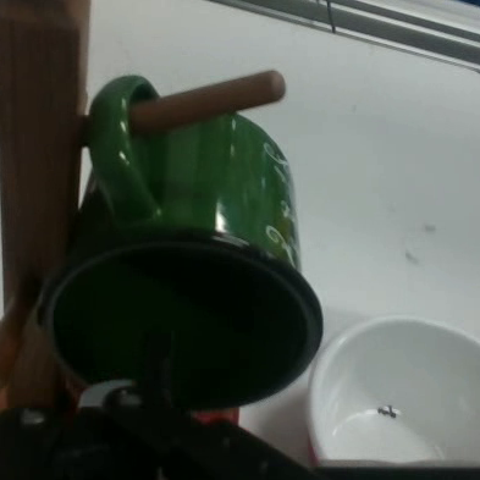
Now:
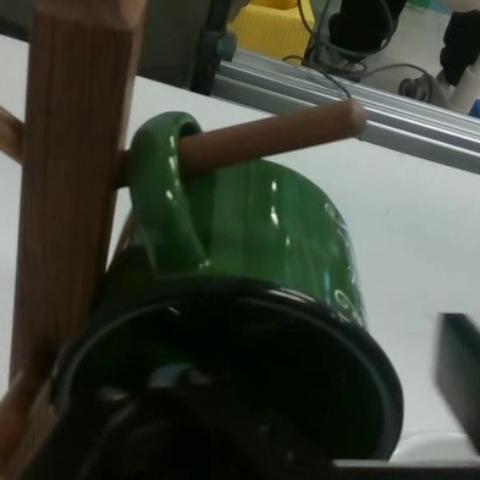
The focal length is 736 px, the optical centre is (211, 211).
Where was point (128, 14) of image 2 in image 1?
[74, 12]
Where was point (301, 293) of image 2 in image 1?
[236, 238]
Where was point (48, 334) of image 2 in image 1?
[32, 266]
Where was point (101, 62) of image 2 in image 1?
[56, 55]
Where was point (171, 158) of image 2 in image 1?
[123, 122]
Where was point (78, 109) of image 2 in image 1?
[40, 92]
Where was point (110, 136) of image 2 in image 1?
[70, 112]
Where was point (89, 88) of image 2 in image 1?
[47, 75]
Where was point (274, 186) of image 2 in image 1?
[220, 134]
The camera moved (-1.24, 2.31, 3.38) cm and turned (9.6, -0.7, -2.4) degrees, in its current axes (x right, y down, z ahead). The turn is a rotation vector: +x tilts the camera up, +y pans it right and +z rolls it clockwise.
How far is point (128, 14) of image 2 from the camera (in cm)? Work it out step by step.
In image 1: (74, 12)
Lens distortion: small
Without the rotation = (74, 12) rotated by (-9.6, 0.7, 2.4) degrees = (93, 135)
Parallax in y = 135 − 14 = 121 px
Pixels from centre = 135 − 211 = -76 px
Depth = (focal length × move down − pixels from centre × move ahead) ÷ parallax = (736 × 2.31 − (-76) × 3.38) ÷ 121 = (1700.16 − (-256.88)) ÷ 121 = 1957.04 ÷ 121 = 16.2 cm
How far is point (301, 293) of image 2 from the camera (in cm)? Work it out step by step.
In image 1: (236, 238)
Lens distortion: small
Without the rotation = (236, 238) rotated by (-9.6, 0.7, 2.4) degrees = (242, 365)
Parallax in y = 365 − 293 = 72 px
Pixels from centre = 365 − 211 = 154 px
Depth = (focal length × move down − pixels from centre × move ahead) ÷ parallax = (736 × 2.31 − 154 × 3.38) ÷ 72 = (1700.16 − 520.52) ÷ 72 = 1179.64 ÷ 72 = 16.4 cm
